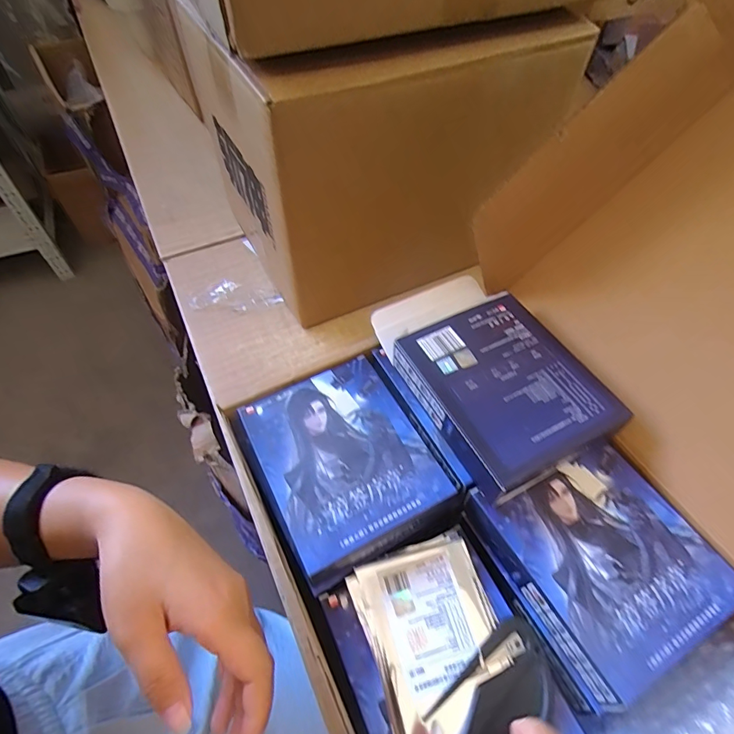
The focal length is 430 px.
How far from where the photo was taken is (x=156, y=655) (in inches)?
8.24

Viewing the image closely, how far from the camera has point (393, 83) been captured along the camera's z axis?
0.31 meters

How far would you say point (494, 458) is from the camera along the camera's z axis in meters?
0.25

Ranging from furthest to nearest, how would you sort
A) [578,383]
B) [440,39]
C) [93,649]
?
1. [93,649]
2. [440,39]
3. [578,383]

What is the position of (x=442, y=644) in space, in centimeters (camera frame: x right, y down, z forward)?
(4.2, 15.4, 24.1)

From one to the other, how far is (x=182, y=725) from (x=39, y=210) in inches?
79.24

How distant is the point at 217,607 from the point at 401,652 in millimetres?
103

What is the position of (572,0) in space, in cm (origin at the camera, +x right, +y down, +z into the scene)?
(15.9, -28.3, 33.5)

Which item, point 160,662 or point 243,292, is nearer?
point 160,662

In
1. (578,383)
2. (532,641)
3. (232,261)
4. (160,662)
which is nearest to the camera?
(160,662)

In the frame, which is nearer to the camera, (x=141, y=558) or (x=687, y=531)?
(x=141, y=558)

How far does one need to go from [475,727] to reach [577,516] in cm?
12.4

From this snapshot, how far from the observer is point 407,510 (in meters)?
0.26

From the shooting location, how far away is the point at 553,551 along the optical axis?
0.25 metres

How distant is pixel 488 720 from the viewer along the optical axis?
0.22 m

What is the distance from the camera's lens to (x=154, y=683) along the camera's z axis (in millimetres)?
206

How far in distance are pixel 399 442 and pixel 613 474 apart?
136mm

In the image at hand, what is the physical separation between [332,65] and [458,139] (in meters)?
0.12

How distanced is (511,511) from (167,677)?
0.657ft

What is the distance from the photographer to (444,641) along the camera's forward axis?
0.793ft

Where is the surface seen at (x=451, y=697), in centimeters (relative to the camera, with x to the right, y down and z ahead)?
(4.4, 17.3, 22.7)

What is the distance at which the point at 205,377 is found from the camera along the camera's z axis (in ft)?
1.45

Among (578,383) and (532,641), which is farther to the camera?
(578,383)
